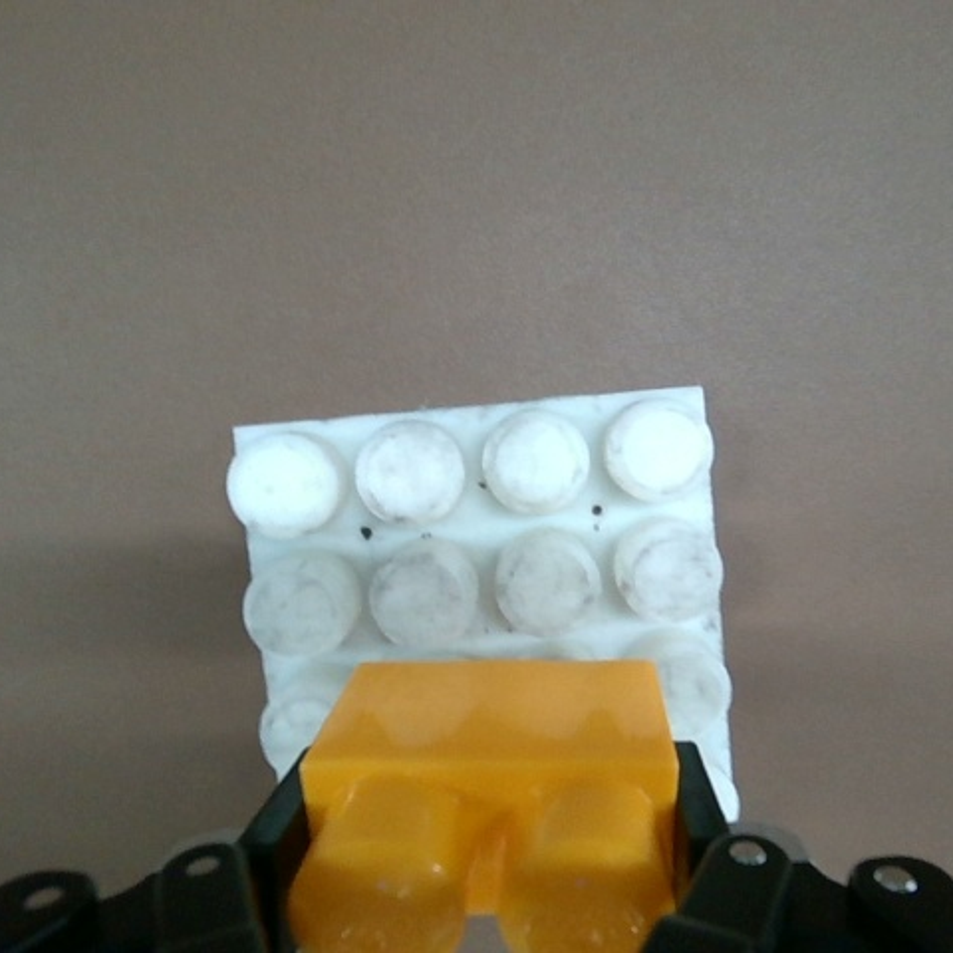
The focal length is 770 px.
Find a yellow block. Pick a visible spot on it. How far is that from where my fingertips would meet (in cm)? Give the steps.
Where the fingertips would meet: at (502, 776), depth: about 16.4 cm
Yellow block: at (507, 789), depth: about 12.5 cm
Ahead = object depth - fingertip depth = 12.5 - 16.4 = -3.9 cm
Right of the fingertips: about 0.3 cm
Down from the fingertips: about -1.3 cm
Total distance = sqrt(ahead^2 + right^2 + down^2) = sqrt((-3.9)^2 + 0.3^2 + (-1.3)^2) = 4.1 cm
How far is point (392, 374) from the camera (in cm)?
21.3
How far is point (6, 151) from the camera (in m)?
0.201
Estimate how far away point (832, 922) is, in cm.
10.3
